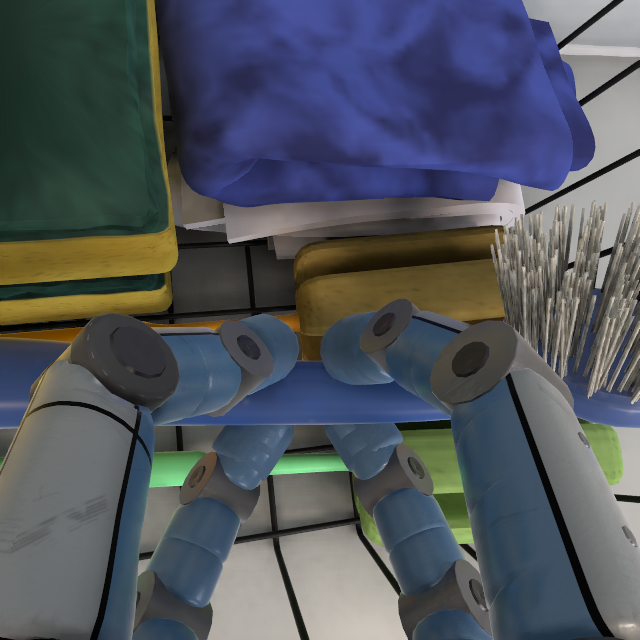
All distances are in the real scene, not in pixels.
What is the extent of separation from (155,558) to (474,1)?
0.192 m

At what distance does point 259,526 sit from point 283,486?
0.016 m

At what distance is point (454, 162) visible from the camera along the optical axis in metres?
0.158

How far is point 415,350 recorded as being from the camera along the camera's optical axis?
8.8cm

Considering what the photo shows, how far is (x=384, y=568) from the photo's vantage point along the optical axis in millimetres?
169

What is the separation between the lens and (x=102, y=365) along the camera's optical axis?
6.6 cm

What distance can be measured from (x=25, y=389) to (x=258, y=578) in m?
0.118

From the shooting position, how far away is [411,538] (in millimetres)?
108

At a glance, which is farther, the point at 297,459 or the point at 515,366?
the point at 297,459

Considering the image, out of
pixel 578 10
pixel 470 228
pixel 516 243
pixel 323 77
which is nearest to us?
pixel 516 243

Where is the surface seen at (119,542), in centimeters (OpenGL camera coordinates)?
(-2.0, -2.2, -5.1)

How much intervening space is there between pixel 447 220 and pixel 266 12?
0.094m

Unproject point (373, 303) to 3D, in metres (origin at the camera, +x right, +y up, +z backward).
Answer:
(0.016, 0.005, -0.158)

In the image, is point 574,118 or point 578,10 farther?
point 578,10

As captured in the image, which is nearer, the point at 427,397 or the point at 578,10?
the point at 427,397

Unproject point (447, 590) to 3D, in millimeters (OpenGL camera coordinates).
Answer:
(25, -52, -100)

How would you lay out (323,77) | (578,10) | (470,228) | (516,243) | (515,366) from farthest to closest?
(578,10) → (470,228) → (323,77) → (516,243) → (515,366)

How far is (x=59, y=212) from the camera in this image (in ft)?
0.376

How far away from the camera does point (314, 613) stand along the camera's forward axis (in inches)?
7.47

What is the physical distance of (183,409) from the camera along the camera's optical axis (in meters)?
0.081

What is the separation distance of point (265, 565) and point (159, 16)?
0.191 m

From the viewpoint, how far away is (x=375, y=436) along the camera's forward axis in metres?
0.120

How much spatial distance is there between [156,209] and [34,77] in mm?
41
